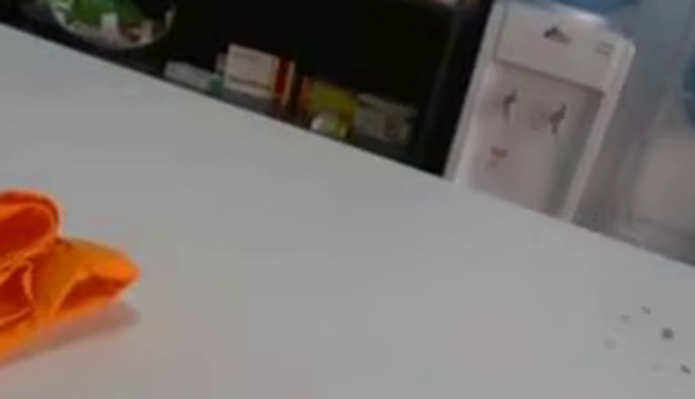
the surface at x=640, y=5 camera distance: 169 cm
the surface at x=550, y=23 range from camera: 145 cm
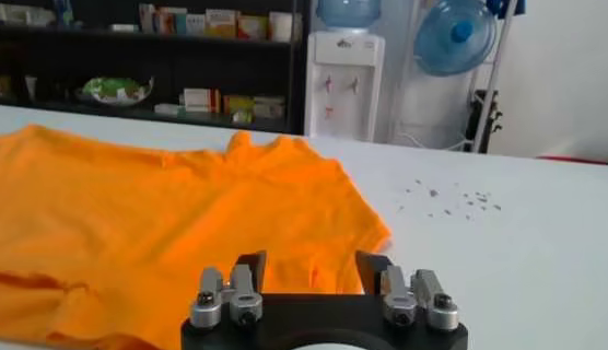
the surface at x=380, y=60 camera distance: 140 cm
the surface at x=494, y=25 range from camera: 131 cm
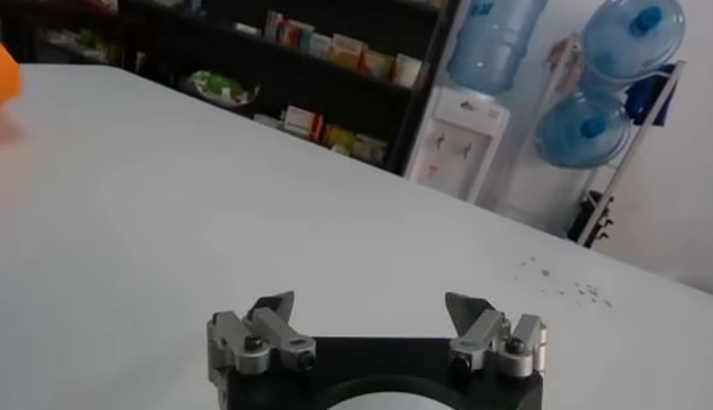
the surface at x=397, y=242 camera distance: 44 cm
the surface at x=366, y=82 range from camera: 188 cm
